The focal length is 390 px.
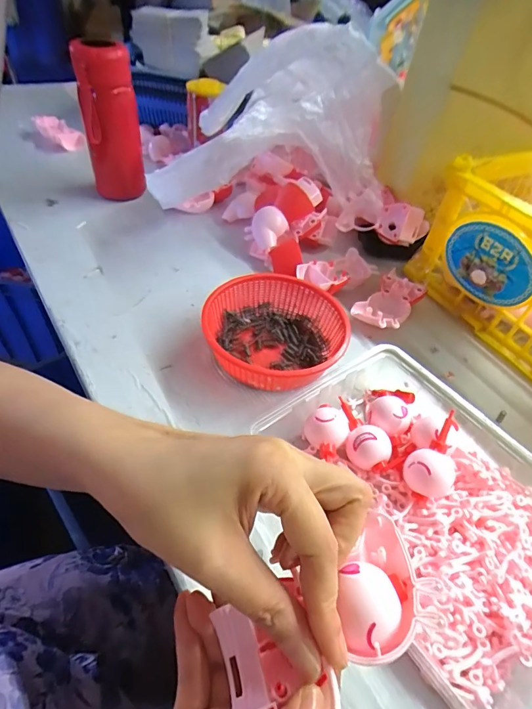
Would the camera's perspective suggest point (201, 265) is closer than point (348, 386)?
No

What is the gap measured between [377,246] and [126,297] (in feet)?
1.084

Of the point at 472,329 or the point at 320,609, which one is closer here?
the point at 320,609

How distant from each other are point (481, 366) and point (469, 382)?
0.091 feet

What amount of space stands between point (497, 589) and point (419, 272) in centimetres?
35.9

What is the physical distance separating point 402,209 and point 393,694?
49.0 cm

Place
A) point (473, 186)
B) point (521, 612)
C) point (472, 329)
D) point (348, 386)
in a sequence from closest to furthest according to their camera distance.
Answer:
1. point (521, 612)
2. point (348, 386)
3. point (473, 186)
4. point (472, 329)

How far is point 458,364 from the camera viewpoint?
16.56 inches

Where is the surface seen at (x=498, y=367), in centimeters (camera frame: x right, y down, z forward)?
(24.8, 1.4, 42.2)

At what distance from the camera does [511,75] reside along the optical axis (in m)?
0.422

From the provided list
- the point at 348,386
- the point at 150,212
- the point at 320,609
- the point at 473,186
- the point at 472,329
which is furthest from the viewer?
the point at 150,212

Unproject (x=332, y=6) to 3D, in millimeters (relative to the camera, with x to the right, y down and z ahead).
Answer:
(164, -856, 972)

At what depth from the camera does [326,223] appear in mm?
541

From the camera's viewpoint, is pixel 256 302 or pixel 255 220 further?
pixel 255 220

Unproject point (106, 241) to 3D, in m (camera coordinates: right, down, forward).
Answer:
(-0.208, -0.147, 0.514)

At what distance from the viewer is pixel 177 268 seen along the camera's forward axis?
1.596 ft

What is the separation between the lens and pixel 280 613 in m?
0.160

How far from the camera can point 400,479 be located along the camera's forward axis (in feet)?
1.026

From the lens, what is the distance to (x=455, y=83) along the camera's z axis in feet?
1.379

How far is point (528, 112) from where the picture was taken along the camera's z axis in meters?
0.451

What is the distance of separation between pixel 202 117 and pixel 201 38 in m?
0.367

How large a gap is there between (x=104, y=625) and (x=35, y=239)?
46.4 centimetres

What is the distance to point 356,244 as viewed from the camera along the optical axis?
1.757 ft
